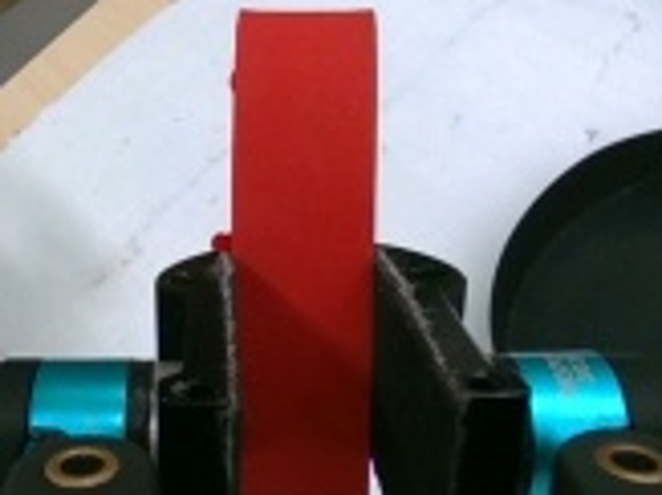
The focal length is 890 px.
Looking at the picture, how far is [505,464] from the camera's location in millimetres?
77

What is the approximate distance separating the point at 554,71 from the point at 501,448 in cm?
36.2

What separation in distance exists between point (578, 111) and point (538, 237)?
0.254 feet

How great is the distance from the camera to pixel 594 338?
334mm

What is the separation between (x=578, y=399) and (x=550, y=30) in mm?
373

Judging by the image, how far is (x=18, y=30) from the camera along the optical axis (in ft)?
5.774

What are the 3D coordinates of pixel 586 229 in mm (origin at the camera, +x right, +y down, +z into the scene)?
(97, -7, 359)

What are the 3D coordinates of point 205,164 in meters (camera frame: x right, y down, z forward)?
(-0.066, -0.043, 0.452)

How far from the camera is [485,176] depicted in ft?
1.292

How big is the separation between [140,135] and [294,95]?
40.5cm

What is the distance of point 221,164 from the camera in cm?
44.9

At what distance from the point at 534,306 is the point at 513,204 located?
52mm

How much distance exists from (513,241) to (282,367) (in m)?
0.247

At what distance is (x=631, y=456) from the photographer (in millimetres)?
73

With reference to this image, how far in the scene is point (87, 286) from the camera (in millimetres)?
430

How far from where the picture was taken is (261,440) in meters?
0.101

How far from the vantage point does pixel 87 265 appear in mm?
438

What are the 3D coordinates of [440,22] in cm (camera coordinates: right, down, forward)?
(5.2, -11.2, 45.8)
